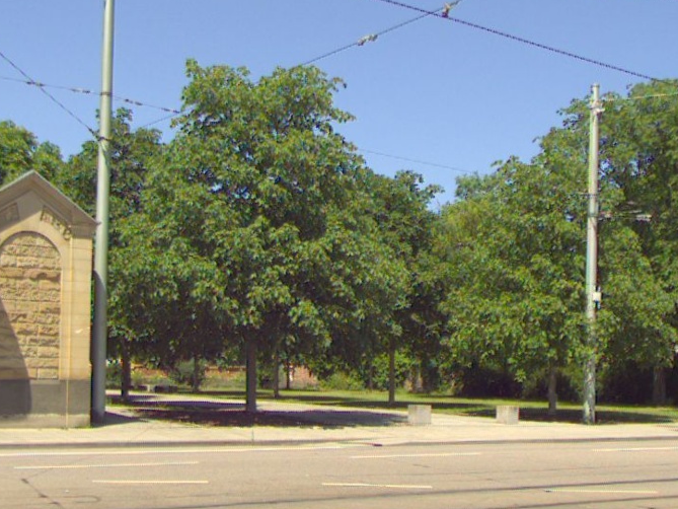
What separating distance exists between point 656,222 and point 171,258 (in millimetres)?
28022

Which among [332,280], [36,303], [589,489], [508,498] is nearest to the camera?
[508,498]

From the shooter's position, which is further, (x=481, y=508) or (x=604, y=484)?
(x=604, y=484)

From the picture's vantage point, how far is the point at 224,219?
83.2 feet

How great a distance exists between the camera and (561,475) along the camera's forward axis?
46.4 ft

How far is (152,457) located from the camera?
14.5 metres

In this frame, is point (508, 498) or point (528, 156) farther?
point (528, 156)

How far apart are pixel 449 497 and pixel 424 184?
3049cm

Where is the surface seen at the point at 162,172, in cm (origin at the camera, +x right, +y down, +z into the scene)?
(-472, -208, 2651)

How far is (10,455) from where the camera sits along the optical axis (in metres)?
14.4

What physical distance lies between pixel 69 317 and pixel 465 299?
614 inches

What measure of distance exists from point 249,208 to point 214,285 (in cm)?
320

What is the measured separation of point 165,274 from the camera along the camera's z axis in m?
24.4

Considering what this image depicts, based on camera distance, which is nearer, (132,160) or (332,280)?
(332,280)

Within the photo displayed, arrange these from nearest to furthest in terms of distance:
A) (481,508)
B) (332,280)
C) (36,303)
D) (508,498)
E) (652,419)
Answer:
(481,508) → (508,498) → (36,303) → (332,280) → (652,419)

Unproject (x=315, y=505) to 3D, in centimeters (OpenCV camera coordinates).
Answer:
(-26, 253, 1034)

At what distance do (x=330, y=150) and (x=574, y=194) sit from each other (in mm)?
10419

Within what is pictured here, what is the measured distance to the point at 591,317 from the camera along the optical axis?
3166cm

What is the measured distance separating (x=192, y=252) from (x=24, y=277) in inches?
177

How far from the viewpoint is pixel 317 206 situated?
25.5 meters

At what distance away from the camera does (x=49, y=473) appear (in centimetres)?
1210

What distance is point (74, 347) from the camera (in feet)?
71.6

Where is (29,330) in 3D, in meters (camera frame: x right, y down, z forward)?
(-6.80, 1.56, 21.35)
